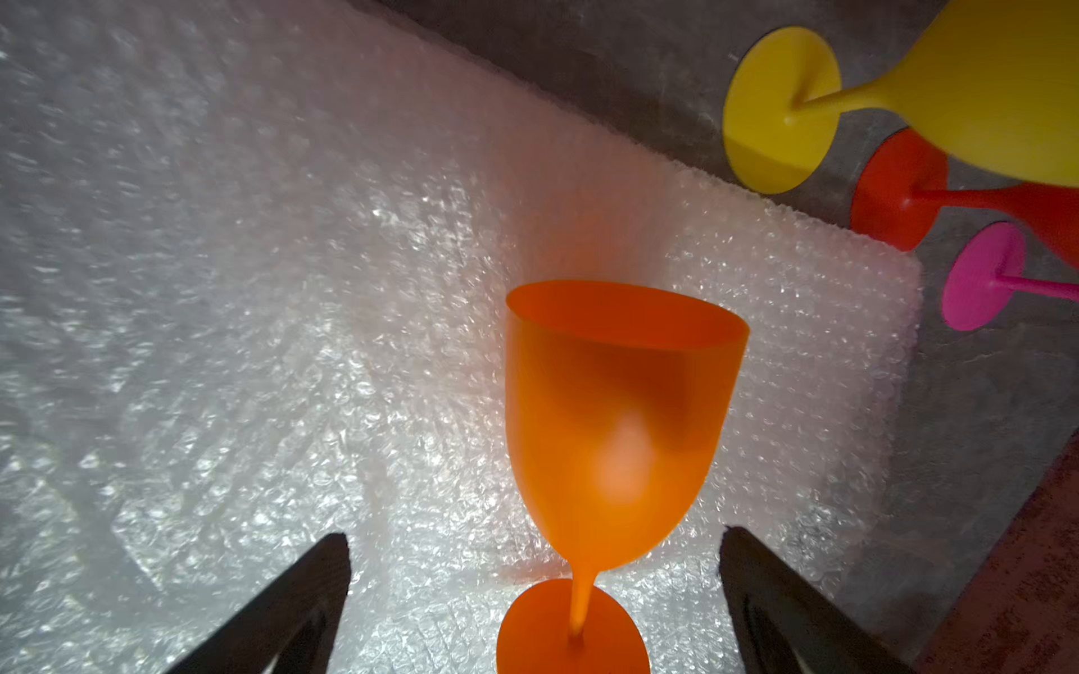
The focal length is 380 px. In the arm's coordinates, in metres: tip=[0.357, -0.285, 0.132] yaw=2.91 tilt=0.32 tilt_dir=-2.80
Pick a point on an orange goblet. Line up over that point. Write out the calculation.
Orange goblet: pixel (624, 359)
Going straight down, the gripper lands at: (504, 453)
Offset right in the image ≈ 0.029 m
Offset up in the image ≈ 0.040 m
Image right, in the arm's axes = (cos(yaw), sin(yaw)) = (cos(2.91), sin(2.91)) = (-0.973, 0.230)
Image up, in the arm's axes = (-sin(yaw), cos(yaw)) = (-0.230, -0.973)
Move = offset right × image right + offset up × image up = 0.029 × (-0.973, 0.230) + 0.040 × (-0.230, -0.973) = (-0.037, -0.032) m
New position = tip + move = (0.357, -0.285) + (-0.037, -0.032) = (0.320, -0.317) m
Distance to move = √((-0.037)² + (-0.032)²) = 0.049 m
Lined up to begin with (within 0.02 m)? 0.049 ≥ 0.02, so no
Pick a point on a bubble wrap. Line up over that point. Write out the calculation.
Bubble wrap: pixel (286, 195)
Going straight down, the gripper lands at: (504, 453)
Offset right in the image ≈ -0.066 m
Offset up in the image ≈ 0.081 m
Image right, in the arm's axes = (cos(yaw), sin(yaw)) = (cos(2.91), sin(2.91)) = (-0.973, 0.230)
Image up, in the arm's axes = (-sin(yaw), cos(yaw)) = (-0.230, -0.973)
Move = offset right × image right + offset up × image up = -0.066 × (-0.973, 0.230) + 0.081 × (-0.230, -0.973) = (0.046, -0.094) m
New position = tip + move = (0.357, -0.285) + (0.046, -0.094) = (0.403, -0.379) m
Distance to move = √(0.046² + (-0.094)²) = 0.105 m
Lined up to begin with (within 0.02 m)? 0.105 ≥ 0.02, so no
